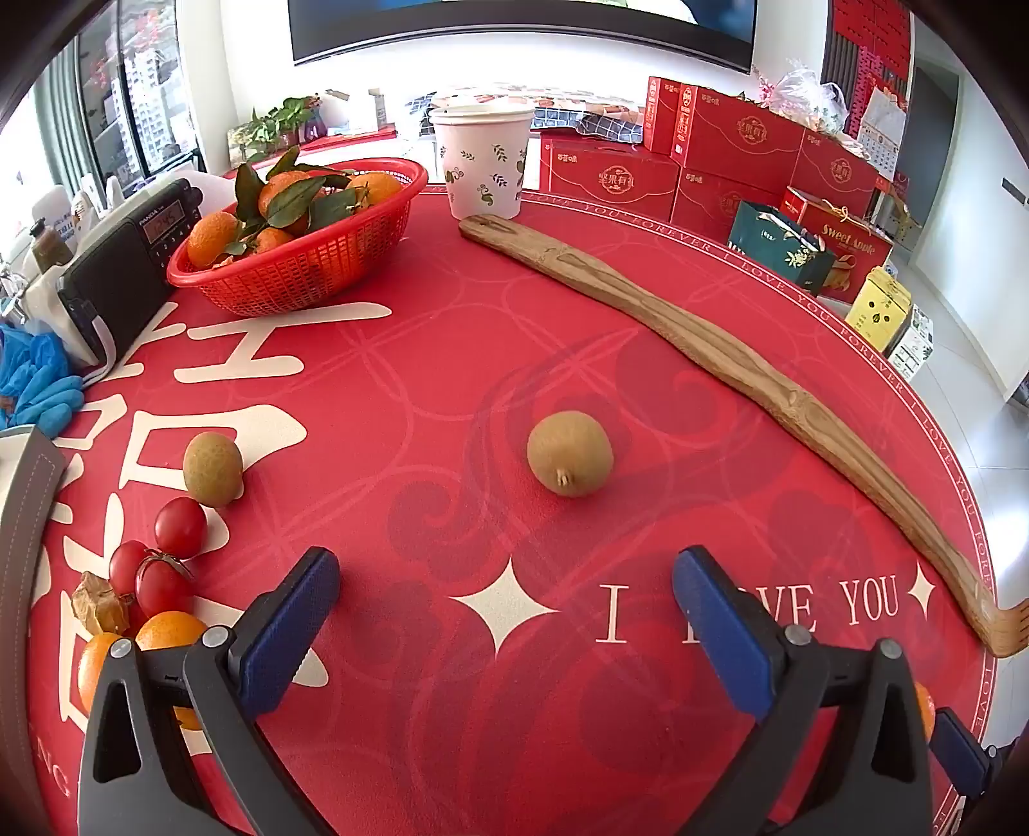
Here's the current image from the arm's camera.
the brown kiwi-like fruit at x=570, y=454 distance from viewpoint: 11.0 centimetres
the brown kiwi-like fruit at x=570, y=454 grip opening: 2.5 centimetres
